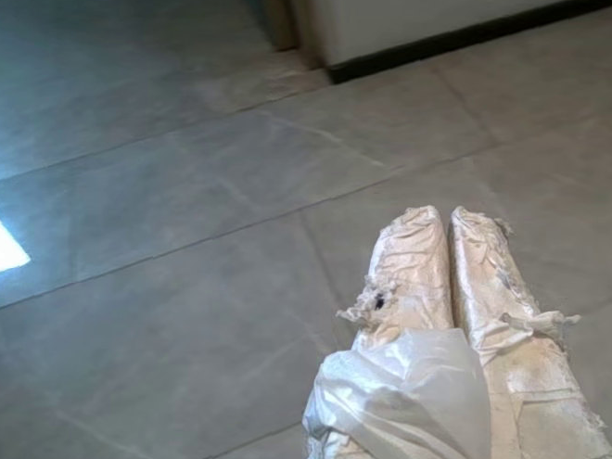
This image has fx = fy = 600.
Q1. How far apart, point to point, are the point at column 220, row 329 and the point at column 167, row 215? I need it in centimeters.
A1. Around 31.0 centimeters.

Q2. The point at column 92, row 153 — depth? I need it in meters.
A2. 1.378 meters from the camera.

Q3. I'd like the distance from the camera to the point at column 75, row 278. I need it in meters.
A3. It's about 1.114 meters away.

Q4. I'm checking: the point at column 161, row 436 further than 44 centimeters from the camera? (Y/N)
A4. Y.

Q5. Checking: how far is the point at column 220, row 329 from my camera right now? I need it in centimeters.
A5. About 97.5 centimeters from the camera.

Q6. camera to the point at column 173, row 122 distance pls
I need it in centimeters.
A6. 141.1 centimeters.

